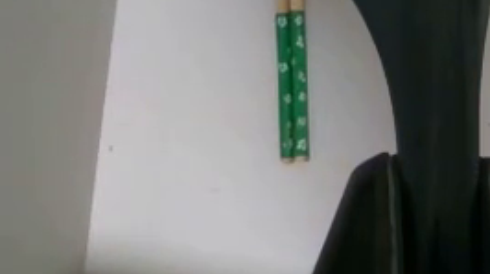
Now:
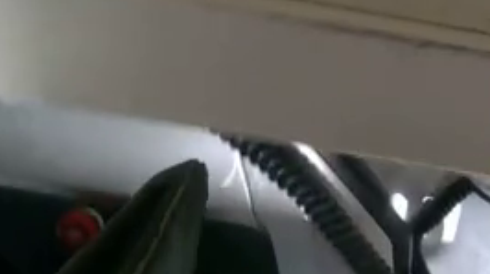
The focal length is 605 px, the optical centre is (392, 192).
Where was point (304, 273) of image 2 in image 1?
out of view
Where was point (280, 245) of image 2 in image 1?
out of view
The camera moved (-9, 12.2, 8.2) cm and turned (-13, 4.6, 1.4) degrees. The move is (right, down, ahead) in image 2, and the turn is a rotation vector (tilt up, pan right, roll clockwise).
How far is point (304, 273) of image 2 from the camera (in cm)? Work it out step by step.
Match in image 1: out of view, so can't triangulate
Estimated depth: about 44.7 cm
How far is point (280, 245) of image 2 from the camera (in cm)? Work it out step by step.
Match in image 1: out of view, so can't triangulate
Estimated depth: about 43.6 cm
